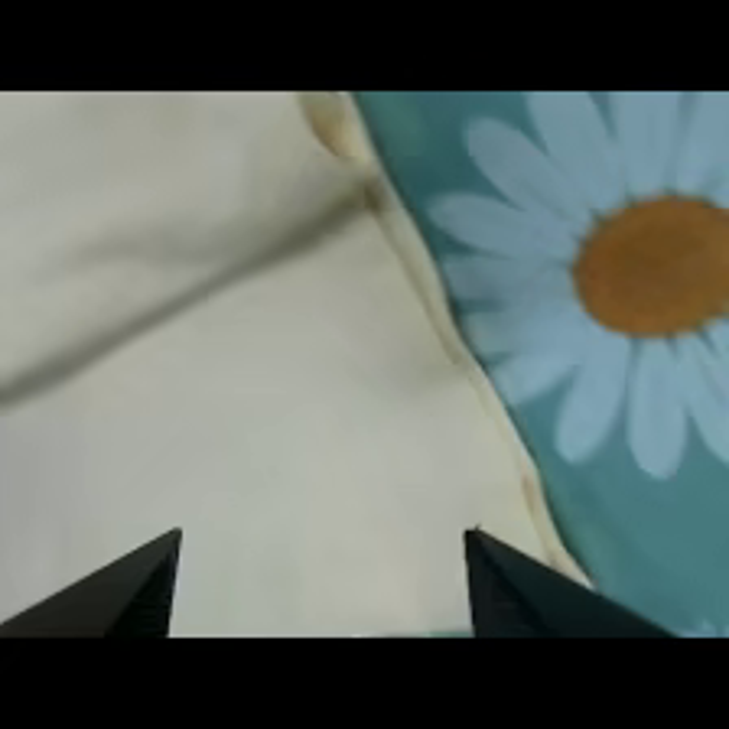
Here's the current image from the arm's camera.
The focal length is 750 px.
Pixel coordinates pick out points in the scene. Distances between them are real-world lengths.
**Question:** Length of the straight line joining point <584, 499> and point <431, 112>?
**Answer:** Roughly 12.4 cm.

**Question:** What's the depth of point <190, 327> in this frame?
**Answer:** Roughly 28.2 cm.

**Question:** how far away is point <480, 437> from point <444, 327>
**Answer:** Roughly 3.9 cm.

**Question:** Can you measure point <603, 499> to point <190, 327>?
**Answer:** Roughly 15.7 cm.

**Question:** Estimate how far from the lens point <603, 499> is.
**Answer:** Roughly 22.8 cm.

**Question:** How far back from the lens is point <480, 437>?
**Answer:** Roughly 23.9 cm.

